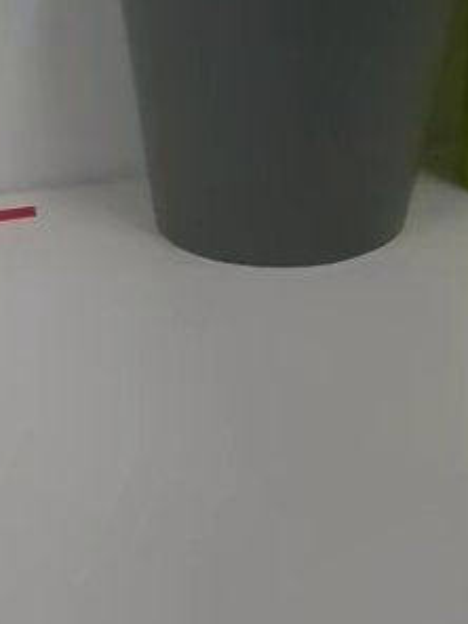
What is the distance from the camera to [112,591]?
0.256m

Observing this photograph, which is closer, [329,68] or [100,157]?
[329,68]

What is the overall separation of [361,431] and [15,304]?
0.206 metres

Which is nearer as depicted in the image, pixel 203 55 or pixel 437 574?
pixel 437 574

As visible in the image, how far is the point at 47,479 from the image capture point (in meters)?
0.310

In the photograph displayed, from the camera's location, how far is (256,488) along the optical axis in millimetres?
306

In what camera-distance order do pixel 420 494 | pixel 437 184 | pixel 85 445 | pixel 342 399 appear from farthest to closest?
pixel 437 184
pixel 342 399
pixel 85 445
pixel 420 494

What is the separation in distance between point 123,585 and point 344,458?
106 mm

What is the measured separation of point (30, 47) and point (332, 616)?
43.8 cm

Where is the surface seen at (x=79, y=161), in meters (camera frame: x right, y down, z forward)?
(-0.110, -0.105, 0.601)

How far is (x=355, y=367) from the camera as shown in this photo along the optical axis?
385mm

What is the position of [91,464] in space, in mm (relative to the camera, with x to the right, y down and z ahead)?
(-56, 60, 319)

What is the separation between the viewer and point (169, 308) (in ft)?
1.438

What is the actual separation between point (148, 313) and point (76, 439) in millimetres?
115

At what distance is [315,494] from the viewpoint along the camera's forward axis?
0.994 ft

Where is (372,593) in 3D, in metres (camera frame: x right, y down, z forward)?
(0.044, 0.089, 0.257)

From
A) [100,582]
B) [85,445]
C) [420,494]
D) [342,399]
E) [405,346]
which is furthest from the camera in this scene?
[405,346]

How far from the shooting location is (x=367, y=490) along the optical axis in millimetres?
305

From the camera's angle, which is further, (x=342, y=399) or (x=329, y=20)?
(x=329, y=20)

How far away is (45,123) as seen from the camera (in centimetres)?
58.3

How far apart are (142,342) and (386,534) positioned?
0.170 metres

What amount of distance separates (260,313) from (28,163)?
9.69 inches

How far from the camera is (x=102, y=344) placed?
0.406m
